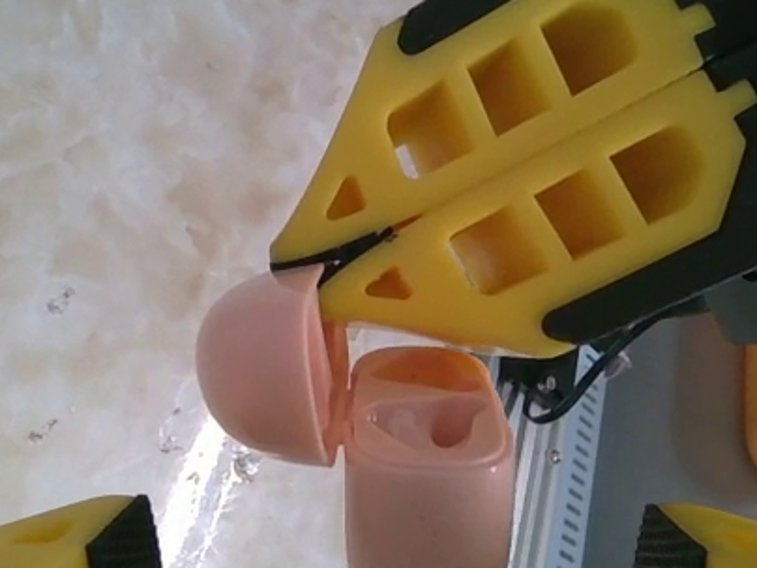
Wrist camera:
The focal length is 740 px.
**How much do I need to move up or down, in my own frame, to center the gripper on the open case at <415, 516>? Roughly is fine. Write numbers in words.**
Up one centimetre.

